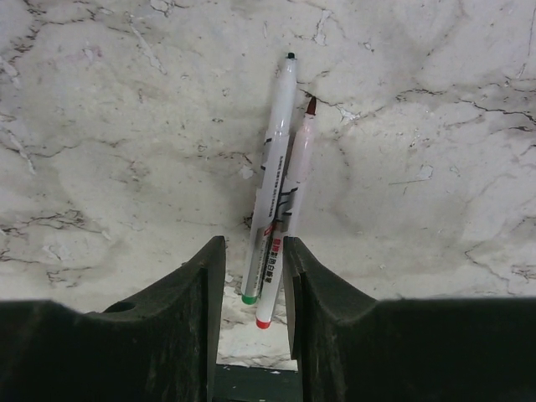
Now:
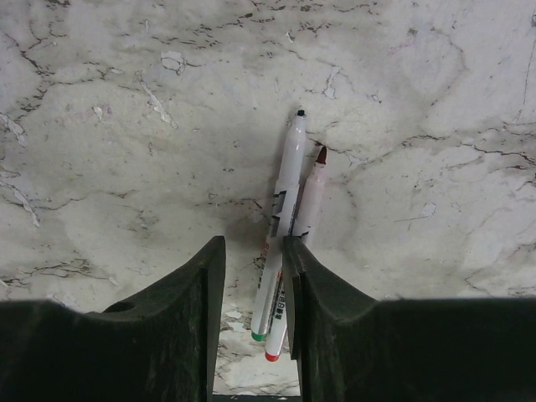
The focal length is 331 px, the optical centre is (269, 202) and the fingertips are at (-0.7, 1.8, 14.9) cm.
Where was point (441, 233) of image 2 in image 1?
[439, 199]
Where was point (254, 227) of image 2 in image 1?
[244, 184]
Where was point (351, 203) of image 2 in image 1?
[343, 162]
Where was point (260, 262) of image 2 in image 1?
[251, 221]
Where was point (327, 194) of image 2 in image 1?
[319, 151]
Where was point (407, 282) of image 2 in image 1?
[403, 252]
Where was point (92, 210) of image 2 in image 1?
[85, 159]
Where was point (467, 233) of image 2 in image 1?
[467, 201]
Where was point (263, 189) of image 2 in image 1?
[253, 143]
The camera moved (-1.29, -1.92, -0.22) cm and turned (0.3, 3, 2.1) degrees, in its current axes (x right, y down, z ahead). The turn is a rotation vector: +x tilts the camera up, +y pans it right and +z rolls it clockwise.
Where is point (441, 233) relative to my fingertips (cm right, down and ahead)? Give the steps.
Match in image 1: (439, 199)
Lens distortion: small
Corrected for the turn = (439, 199) rotated by (-0.3, -3, -2.1) degrees = (417, 195)
Disparity in y = 195 - 233 = -38 px
Pixels from centre = 195 - 202 = -7 px
Depth = (focal length × move down - pixels from centre × move ahead) / disparity = (331 × (-1.92) - (-7) × (-0.22)) / (-38) = (-635.52 - 1.54) / (-38) = -637.06 / (-38) = 16.8 cm
Right of the camera = (x - centre x) × depth / focal length = (441 - 269) × 16.8 / 331 = 8.7 cm
Down from the camera = (y - centre y) × depth / focal length = (233 - 202) × 16.8 / 331 = 1.6 cm
From the fingertips = (right, down, depth) - fingertips = (8.7, 1.6, 16.8) - (-0.7, 1.8, 14.9) = (9.4, -0.2, 1.9) cm
Between the fingers? no
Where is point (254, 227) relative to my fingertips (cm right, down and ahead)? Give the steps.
Match in image 1: (244, 184)
Lens distortion: small
Corrected for the turn = (244, 184) rotated by (-0.3, -3, -2.1) degrees = (226, 187)
Disparity in y = 187 - 227 = -40 px
Pixels from centre = 187 - 202 = -15 px
Depth = (focal length × move down - pixels from centre × move ahead) / disparity = (331 × (-1.92) - (-15) × (-0.22)) / (-40) = (-635.52 - 3.3) / (-40) = -638.82 / (-40) = 16.0 cm
Right of the camera = (x - centre x) × depth / focal length = (254 - 269) × 16.0 / 331 = -0.7 cm
Down from the camera = (y - centre y) × depth / focal length = (227 - 202) × 16.0 / 331 = 1.2 cm
From the fingertips = (right, down, depth) - fingertips = (-0.7, 1.2, 16.0) - (-0.7, 1.8, 14.9) = (0.0, -0.6, 1.1) cm
Between the fingers? maybe
